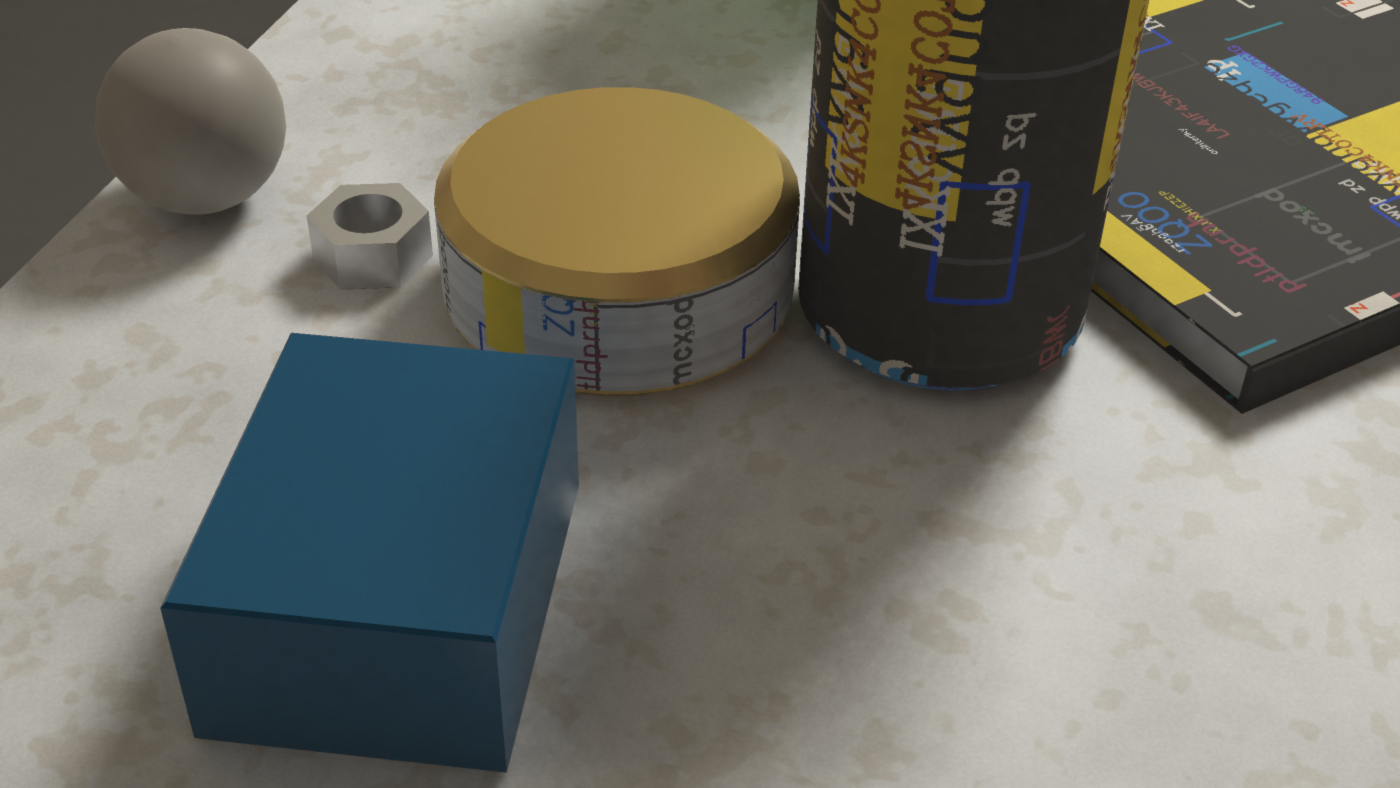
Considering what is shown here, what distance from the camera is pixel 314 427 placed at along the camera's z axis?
343mm

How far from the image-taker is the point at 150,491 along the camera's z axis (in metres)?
0.38

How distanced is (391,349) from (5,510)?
9.2cm

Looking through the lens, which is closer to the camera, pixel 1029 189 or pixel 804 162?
pixel 1029 189

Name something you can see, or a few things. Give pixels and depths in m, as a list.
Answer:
- can [619,237]: 0.396 m
- ball [190,121]: 0.428 m

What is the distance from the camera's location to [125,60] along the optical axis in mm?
435

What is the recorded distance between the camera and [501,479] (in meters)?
0.33

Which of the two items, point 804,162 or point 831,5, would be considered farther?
point 804,162

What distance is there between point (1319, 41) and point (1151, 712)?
25.1 cm

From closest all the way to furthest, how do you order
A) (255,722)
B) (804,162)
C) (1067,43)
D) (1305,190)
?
(255,722) → (1067,43) → (1305,190) → (804,162)

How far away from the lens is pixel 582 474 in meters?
0.39

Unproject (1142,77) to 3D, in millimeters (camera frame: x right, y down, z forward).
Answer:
(122, -87, 494)

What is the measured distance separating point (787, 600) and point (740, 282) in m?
0.07

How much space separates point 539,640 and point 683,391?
0.269 ft

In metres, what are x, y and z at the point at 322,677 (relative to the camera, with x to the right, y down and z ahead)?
(-0.066, 0.050, 0.315)

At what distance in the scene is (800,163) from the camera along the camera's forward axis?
0.48 metres

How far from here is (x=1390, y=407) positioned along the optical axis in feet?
1.35

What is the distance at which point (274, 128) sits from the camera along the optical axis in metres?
0.44
